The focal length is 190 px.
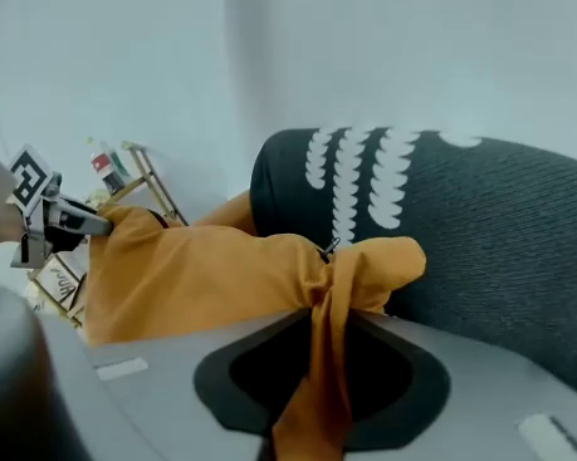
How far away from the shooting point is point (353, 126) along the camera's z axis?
25.2 cm

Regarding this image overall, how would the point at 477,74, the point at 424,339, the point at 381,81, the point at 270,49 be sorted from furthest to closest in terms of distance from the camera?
the point at 270,49, the point at 381,81, the point at 477,74, the point at 424,339

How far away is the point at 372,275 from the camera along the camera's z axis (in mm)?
99

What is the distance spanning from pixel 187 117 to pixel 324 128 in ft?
2.829

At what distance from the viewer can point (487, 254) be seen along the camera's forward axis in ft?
0.399

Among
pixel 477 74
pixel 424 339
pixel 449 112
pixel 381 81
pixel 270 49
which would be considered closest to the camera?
pixel 424 339

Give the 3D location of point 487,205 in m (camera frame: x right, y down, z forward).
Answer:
(0.177, -0.021, 0.114)

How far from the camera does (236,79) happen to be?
44.1 cm

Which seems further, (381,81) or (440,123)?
(381,81)

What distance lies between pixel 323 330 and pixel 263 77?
48.0cm

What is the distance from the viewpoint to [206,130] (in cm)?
81.2

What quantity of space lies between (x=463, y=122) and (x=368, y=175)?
129mm

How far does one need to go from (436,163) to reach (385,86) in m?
0.127

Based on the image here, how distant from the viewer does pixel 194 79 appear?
2.214 feet

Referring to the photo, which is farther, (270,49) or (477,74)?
(270,49)

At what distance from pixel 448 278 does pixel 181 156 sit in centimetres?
110.8

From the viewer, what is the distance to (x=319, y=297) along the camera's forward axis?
10.8 cm

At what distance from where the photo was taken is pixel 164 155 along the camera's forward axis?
33.25 inches

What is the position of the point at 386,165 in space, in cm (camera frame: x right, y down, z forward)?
(11.2, -7.7, 19.4)

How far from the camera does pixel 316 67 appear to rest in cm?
24.5

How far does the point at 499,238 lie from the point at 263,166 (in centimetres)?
43.9

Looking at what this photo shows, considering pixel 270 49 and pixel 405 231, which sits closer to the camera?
pixel 405 231

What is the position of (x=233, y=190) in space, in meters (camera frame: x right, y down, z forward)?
(-0.271, -0.191, 0.922)
